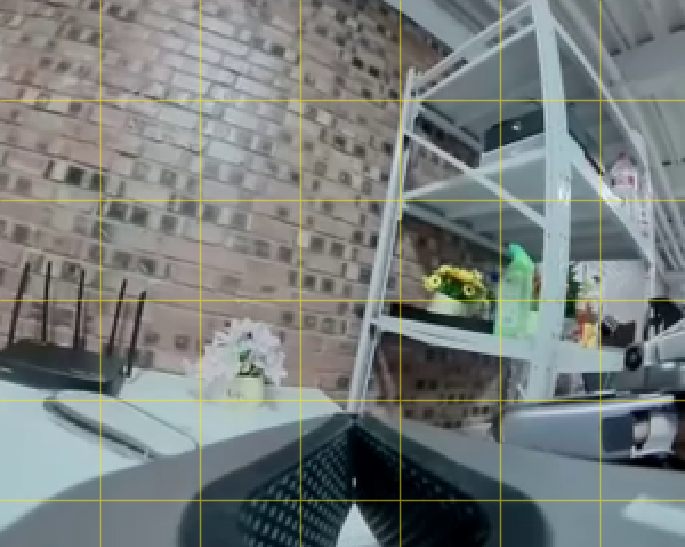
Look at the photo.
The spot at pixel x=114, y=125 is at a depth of 0.677 metres.
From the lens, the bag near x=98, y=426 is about 0.352 metres away.
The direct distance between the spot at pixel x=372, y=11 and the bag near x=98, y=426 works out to 1.595 metres.
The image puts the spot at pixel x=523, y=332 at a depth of 0.639 metres.
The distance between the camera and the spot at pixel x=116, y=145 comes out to 0.684 metres.
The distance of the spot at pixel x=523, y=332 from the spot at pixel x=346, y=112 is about 0.891 metres.
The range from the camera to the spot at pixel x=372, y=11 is 1.056 metres.
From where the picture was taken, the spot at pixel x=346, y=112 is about 1.001 metres away.
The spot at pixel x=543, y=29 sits 0.548 metres from the camera.
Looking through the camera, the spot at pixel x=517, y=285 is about 0.664 metres away.
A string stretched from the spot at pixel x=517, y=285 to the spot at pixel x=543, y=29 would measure 0.654 metres.
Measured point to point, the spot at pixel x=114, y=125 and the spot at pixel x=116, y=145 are 0.062 metres apart.
